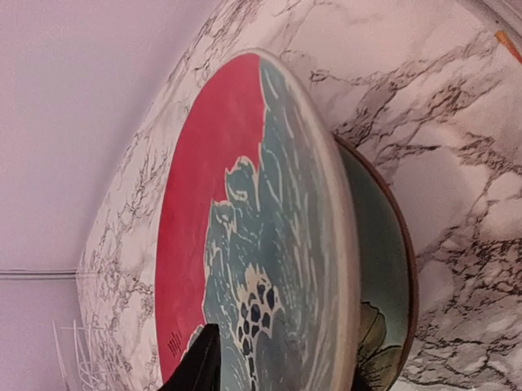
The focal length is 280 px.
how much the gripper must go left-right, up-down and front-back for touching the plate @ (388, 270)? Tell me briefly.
Roughly 47 millimetres right, 24 millimetres up and 7 millimetres forward.
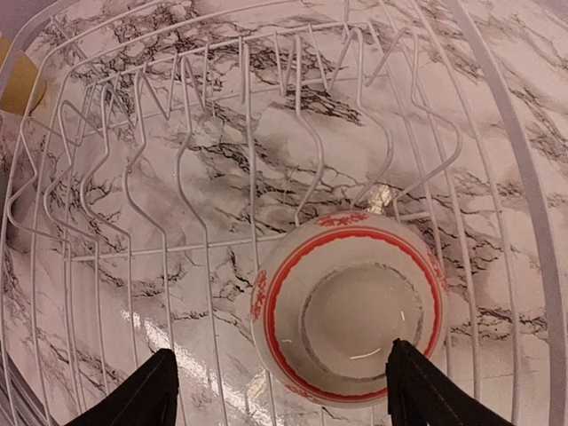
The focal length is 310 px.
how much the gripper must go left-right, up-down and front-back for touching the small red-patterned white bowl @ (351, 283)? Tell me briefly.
Roughly 28 millimetres right, 13 millimetres up and 27 millimetres forward.
